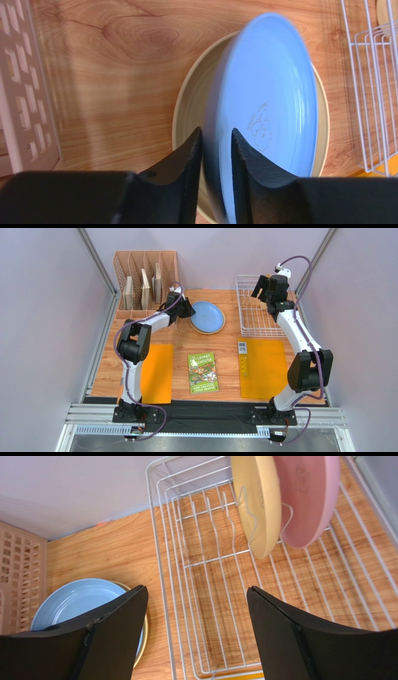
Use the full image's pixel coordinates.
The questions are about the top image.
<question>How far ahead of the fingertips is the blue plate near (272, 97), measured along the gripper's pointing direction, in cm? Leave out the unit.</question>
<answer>6.0</answer>
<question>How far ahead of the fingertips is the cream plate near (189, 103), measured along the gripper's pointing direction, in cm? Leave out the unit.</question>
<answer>4.4</answer>
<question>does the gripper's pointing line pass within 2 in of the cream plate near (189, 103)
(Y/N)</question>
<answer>Y</answer>
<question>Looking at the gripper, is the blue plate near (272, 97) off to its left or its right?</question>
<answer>right</answer>
